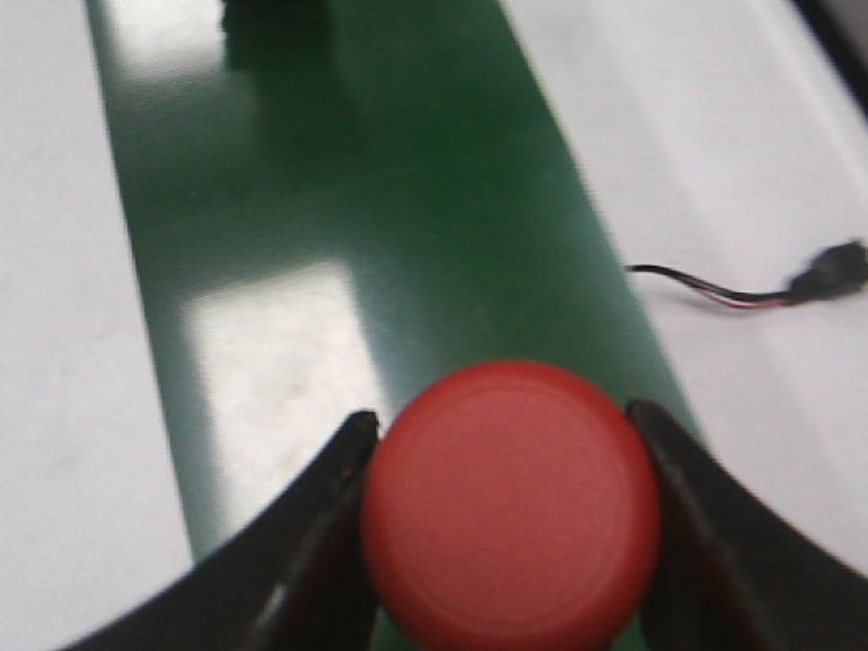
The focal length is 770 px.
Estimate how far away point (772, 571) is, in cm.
7.1
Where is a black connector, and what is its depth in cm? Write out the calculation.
Location: (840, 272)
Edges: (820, 252), (834, 297)
Size in the image = √((834 - 820)² + (297 - 252)²) = 47 px
True size ≈ 2.0 cm
Depth = focal length · true size / size in the image = 770 · 2.0 / 47 = 32.8 cm
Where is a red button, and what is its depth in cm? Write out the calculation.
Location: (511, 505)
Edges: (364, 505), (658, 505)
Size in the image = 658 - 364 = 294 px
True size ≈ 3.4 cm
Depth = focal length · true size / size in the image = 770 · 3.4 / 294 = 8.9 cm
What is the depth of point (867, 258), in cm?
33.1
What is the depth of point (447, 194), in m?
0.25
